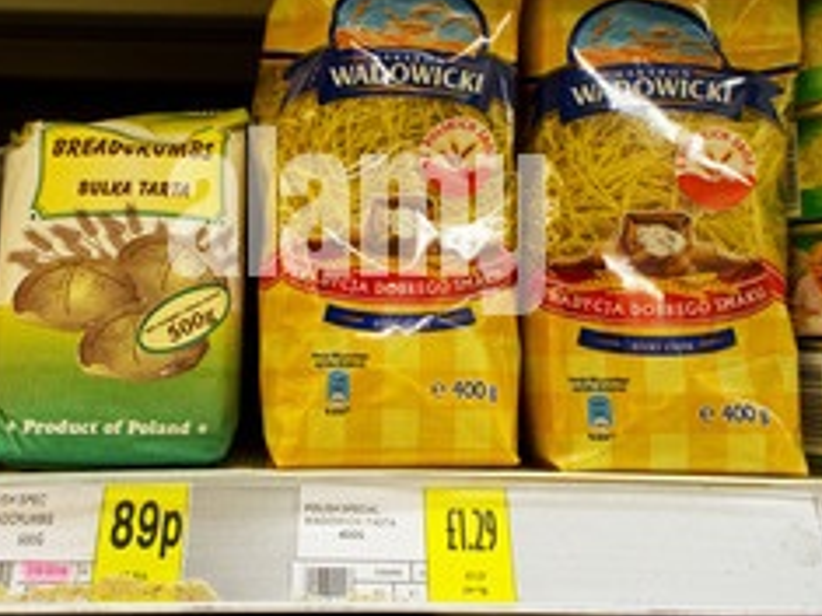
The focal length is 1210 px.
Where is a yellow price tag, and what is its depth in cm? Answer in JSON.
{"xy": [470, 547], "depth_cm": 45.0}
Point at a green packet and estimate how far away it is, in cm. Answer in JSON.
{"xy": [117, 292], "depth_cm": 49.2}
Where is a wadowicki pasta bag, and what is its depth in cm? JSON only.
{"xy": [666, 211], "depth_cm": 50.1}
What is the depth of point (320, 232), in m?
0.50
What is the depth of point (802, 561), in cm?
45.3
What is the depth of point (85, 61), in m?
0.70
